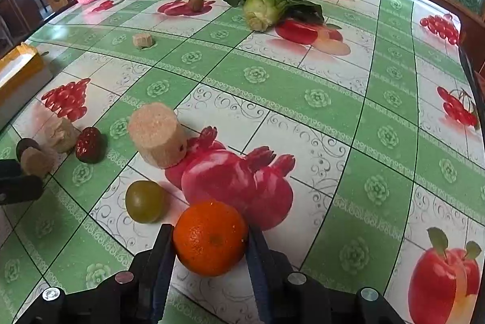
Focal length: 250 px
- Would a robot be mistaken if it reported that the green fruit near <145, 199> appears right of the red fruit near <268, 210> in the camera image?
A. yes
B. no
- A
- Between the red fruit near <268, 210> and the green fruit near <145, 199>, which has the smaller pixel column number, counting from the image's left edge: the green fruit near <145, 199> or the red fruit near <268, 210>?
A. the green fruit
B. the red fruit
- A
